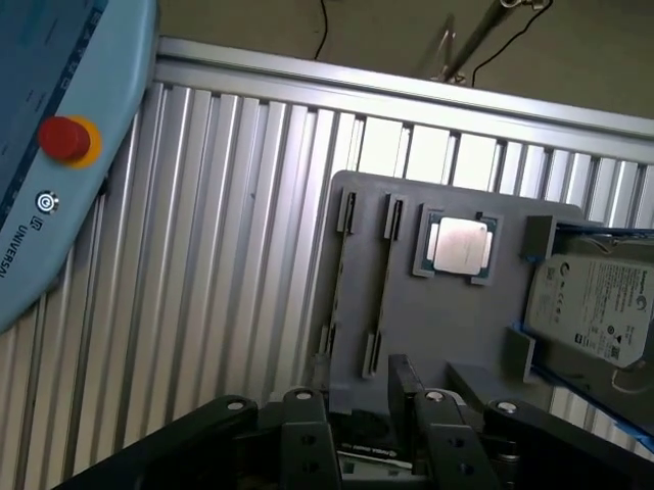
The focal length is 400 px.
How much further away from here is point (507,39) than the grey fixture at pixel (450,328)? In inches, please. Digits only.
32.1
More than 8.4 inches between the camera and point (281,234)? Reply YES or NO.
YES.
Looking at this photo, what's the depth of point (365,139)? In inches, please. Digits only.
13.0
As seen in the photo, which lies farther from the camera: point (572,264) or point (180,66)?
point (180,66)
